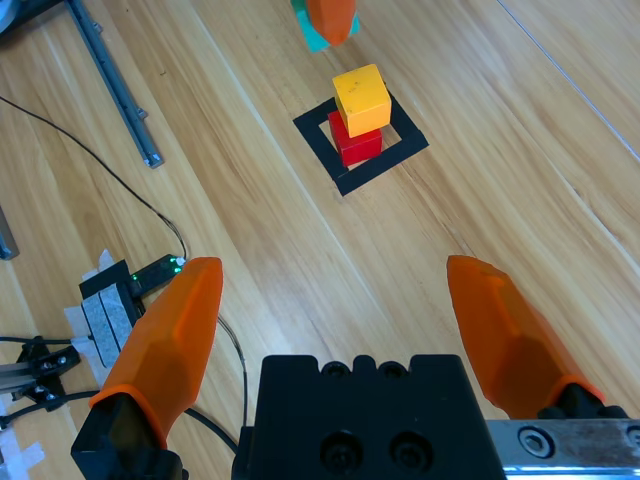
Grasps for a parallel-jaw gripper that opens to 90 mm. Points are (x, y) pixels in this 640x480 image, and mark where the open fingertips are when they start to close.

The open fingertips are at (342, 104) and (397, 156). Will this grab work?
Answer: No

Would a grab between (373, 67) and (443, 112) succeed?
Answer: No

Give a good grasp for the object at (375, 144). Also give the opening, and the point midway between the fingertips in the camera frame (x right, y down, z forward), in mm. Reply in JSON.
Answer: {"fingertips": [[324, 91], [394, 136]], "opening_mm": 79, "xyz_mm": [36, -123, 357]}

